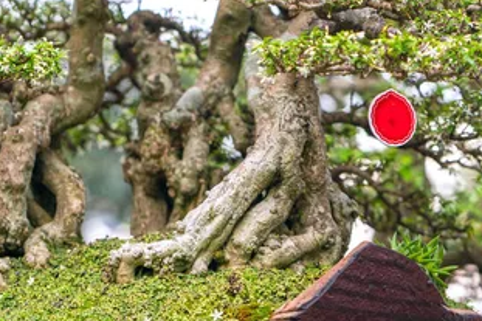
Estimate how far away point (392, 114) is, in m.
6.54
